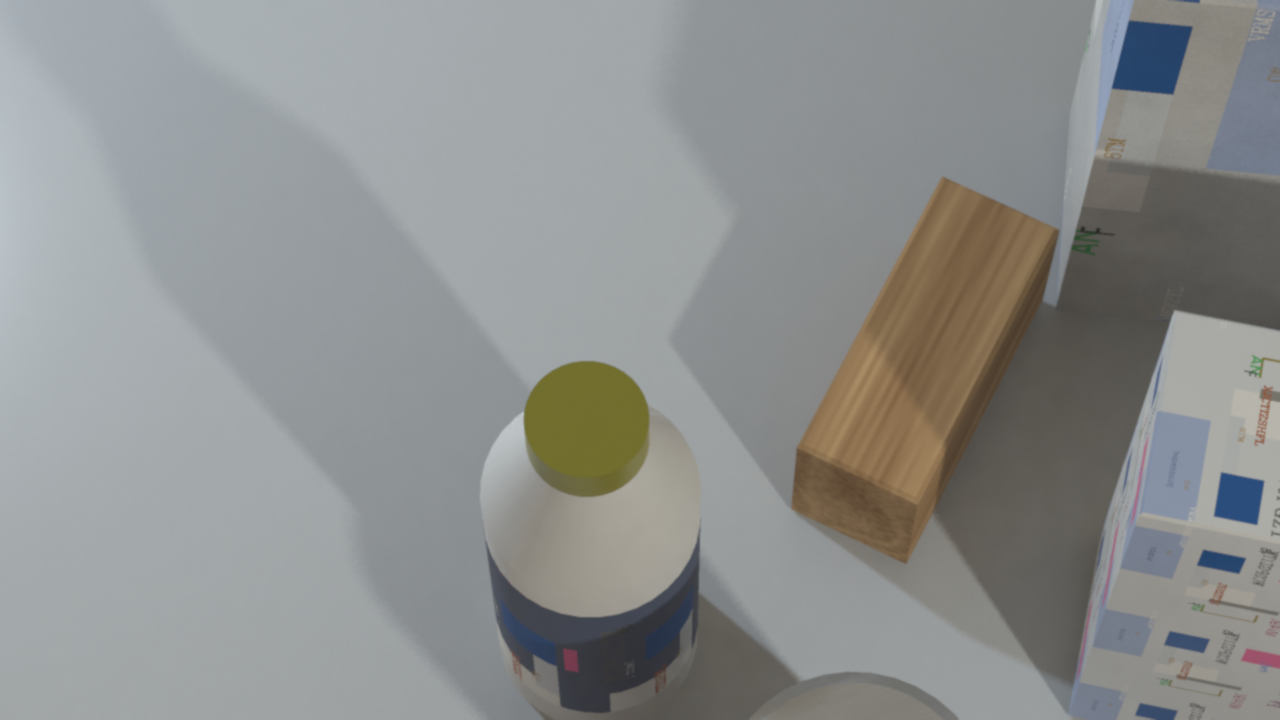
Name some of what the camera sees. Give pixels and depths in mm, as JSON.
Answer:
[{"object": "block", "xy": [923, 369], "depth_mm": 967}]

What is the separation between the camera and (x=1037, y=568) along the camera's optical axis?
99.8 centimetres

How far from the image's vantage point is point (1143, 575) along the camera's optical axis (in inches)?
34.21

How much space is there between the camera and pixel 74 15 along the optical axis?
1068mm

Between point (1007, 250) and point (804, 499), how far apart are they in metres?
0.090

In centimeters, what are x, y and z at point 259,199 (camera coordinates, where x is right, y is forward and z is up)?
(-11.2, 104.4, 4.7)

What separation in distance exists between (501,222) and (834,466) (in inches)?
5.60

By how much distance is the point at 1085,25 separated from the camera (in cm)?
106.4

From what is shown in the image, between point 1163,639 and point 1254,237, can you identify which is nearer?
point 1163,639

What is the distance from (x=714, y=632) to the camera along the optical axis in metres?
0.991

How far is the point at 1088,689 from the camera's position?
0.956 m

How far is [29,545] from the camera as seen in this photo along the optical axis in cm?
100.2

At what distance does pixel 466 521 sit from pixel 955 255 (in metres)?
0.157

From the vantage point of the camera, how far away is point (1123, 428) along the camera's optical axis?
101.4 centimetres

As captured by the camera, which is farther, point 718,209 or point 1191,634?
point 718,209

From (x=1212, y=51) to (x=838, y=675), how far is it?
7.06 inches

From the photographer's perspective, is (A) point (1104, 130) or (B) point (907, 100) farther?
(B) point (907, 100)

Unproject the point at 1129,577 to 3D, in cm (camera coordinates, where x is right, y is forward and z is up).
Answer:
(12.0, 87.2, -5.4)
